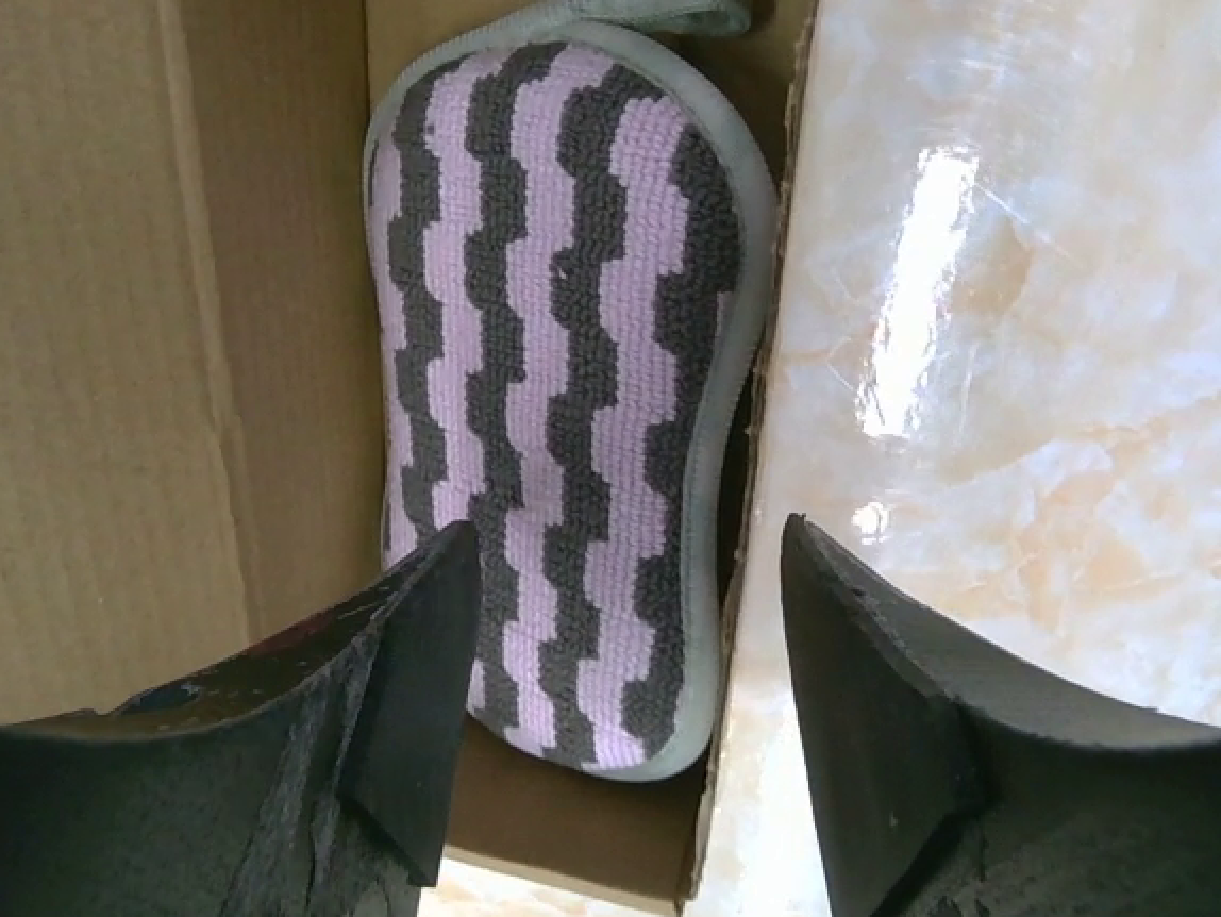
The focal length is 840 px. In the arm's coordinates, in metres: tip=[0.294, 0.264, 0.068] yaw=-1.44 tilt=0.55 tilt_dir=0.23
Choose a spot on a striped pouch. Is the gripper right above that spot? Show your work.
Striped pouch: pixel (573, 209)
Spot straight below the gripper: (637, 518)
Error right in the picture ≈ -0.012 m
Error up in the picture ≈ 0.055 m
Picture right, in the arm's axes = (cos(yaw), sin(yaw)) = (cos(-1.44), sin(-1.44)) = (0.130, -0.991)
Picture up, in the arm's axes = (-sin(yaw), cos(yaw)) = (0.991, 0.130)
Move = error right × picture right + error up × picture up = -0.012 × (0.130, -0.991) + 0.055 × (0.991, 0.130) = (0.053, 0.019) m
New position = tip + move = (0.294, 0.264) + (0.053, 0.019) = (0.347, 0.283) m
Length of the move = √(0.053² + 0.019²) = 0.056 m
Lined up (within 0.02 m)? 0.056 ≥ 0.02, so no
